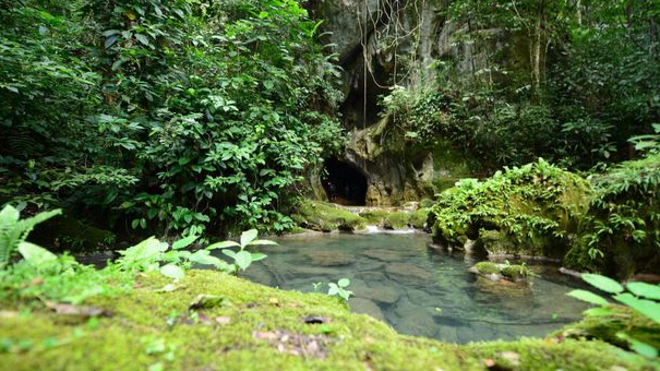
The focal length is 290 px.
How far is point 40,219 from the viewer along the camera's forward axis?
124 cm

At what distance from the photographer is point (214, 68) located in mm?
6565

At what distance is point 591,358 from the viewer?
1.13 meters

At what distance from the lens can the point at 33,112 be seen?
170 inches

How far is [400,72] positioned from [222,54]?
31.7 ft

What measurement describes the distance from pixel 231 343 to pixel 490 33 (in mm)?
12673

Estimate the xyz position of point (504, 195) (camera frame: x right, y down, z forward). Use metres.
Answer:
(3.82, 0.23, 6.29)

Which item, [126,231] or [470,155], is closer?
[126,231]

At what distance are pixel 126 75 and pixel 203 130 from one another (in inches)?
59.7

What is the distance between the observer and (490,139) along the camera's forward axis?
10.2 meters

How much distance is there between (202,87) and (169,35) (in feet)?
3.77

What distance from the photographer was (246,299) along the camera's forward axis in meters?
1.71

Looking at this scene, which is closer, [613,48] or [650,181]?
[650,181]

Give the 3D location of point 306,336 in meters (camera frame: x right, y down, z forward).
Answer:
(-0.11, 0.69, 1.31)

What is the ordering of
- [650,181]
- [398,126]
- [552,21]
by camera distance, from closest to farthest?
1. [650,181]
2. [552,21]
3. [398,126]

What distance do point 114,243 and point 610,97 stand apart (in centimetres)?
1314

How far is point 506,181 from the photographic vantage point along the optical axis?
6.47m

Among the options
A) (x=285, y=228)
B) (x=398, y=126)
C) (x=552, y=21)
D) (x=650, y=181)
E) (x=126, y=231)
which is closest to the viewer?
(x=650, y=181)

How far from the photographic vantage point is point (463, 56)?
11.7 m

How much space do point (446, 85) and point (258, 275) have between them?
10500 mm

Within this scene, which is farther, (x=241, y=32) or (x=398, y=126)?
(x=398, y=126)

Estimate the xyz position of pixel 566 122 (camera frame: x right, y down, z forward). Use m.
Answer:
(6.97, -1.84, 8.47)

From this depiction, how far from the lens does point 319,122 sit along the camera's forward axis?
11.4 meters
